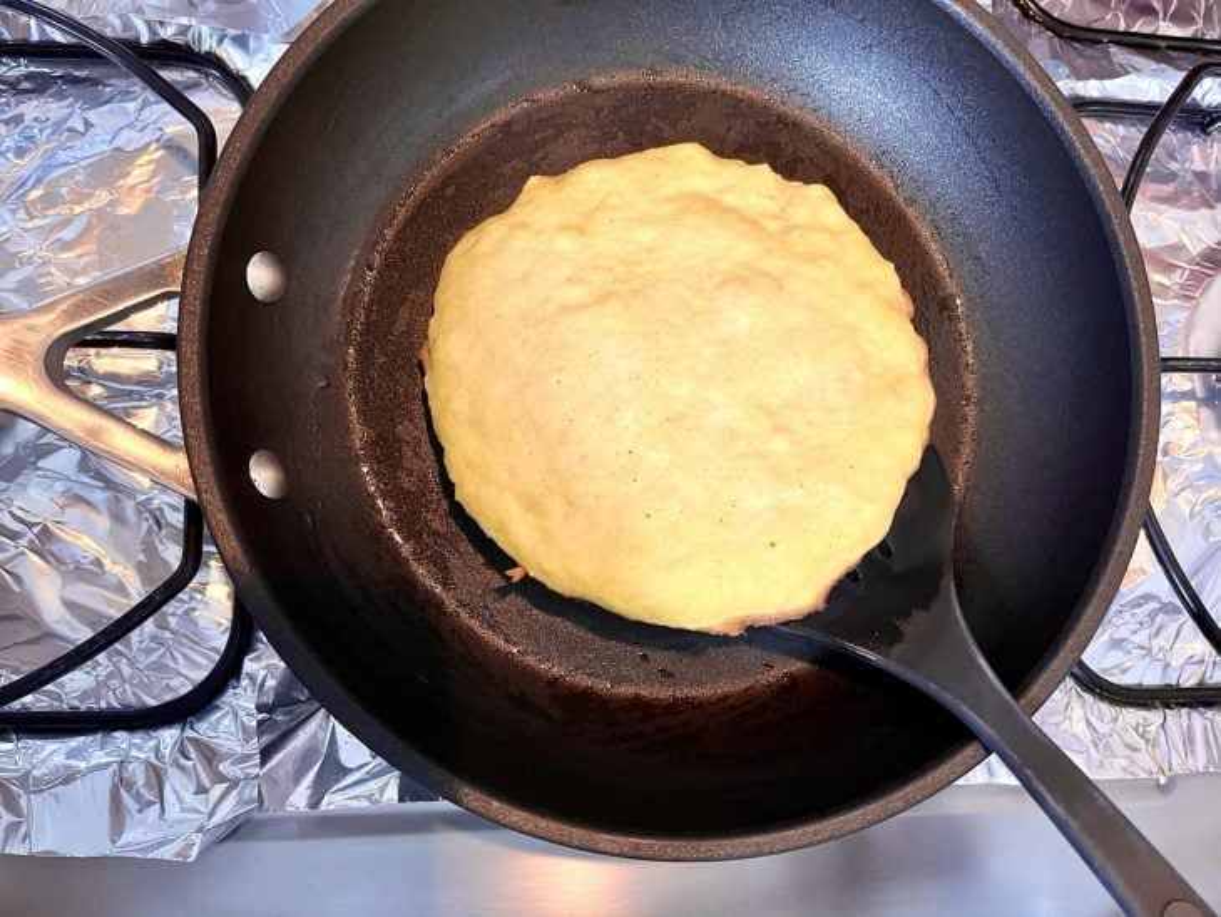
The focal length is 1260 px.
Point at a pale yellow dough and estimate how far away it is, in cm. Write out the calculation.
Pixel: (678, 385)
Opposite edges: (447, 270), (899, 496)
Size in the image = sqrt((899 - 447)^2 + (496 - 270)^2) = 505 px
True size ≈ 14.0 cm
Distance = focal length * true size / size in the image = 1260 * 14.0 / 505 = 34.9 cm
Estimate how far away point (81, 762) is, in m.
0.371
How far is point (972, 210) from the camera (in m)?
0.388
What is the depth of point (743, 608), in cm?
34.6
